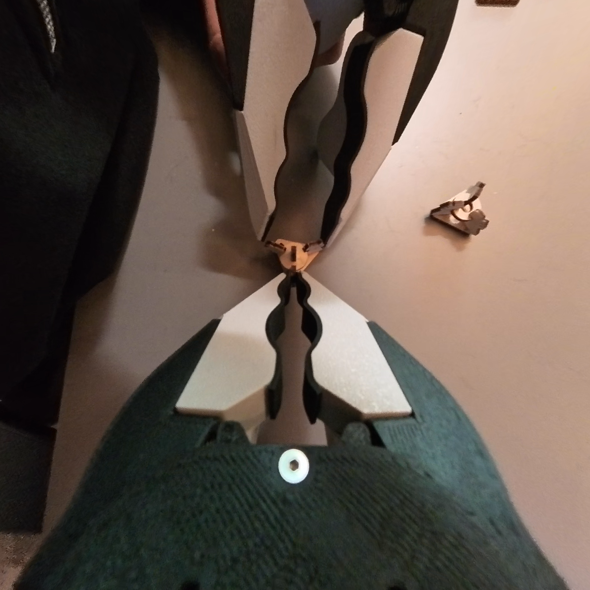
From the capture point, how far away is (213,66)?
177 mm

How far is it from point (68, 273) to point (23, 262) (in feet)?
0.11

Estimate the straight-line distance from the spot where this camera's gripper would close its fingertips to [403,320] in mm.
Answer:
78

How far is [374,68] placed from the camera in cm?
10.5

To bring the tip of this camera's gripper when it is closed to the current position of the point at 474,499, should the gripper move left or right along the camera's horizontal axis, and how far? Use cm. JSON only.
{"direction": "right", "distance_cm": 3.5}

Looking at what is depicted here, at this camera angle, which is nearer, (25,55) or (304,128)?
(25,55)

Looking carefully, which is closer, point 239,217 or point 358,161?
point 358,161

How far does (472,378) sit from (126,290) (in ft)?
0.77

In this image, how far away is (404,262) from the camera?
6.45 inches

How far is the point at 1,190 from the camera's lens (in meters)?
0.10

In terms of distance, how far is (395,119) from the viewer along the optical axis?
0.12m

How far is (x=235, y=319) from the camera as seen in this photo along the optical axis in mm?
95

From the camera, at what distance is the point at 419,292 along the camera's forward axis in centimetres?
16.2

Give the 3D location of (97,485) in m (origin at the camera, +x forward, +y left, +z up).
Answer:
(0.050, 0.040, -0.039)

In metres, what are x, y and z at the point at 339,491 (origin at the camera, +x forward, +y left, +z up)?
(0.046, -0.008, -0.037)

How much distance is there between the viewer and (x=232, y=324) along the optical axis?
0.09m

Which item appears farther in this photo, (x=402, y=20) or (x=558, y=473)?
(x=558, y=473)

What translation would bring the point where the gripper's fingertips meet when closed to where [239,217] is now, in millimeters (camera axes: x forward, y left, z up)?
(16, 38, 38)

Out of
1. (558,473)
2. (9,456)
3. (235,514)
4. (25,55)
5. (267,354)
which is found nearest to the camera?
(235,514)

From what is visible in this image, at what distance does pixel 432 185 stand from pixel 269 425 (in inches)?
7.53

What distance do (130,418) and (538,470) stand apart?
223 millimetres

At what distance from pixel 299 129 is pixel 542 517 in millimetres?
290

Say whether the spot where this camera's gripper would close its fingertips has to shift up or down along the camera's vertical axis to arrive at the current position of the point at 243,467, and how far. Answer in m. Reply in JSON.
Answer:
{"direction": "down", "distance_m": 0.049}

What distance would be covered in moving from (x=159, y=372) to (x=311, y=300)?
0.199 ft

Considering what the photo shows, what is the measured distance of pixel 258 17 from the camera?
0.09 m

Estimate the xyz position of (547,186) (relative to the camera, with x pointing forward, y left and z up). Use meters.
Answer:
(0.164, -0.168, 0.072)

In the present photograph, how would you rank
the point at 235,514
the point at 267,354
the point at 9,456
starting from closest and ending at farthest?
the point at 235,514 → the point at 267,354 → the point at 9,456
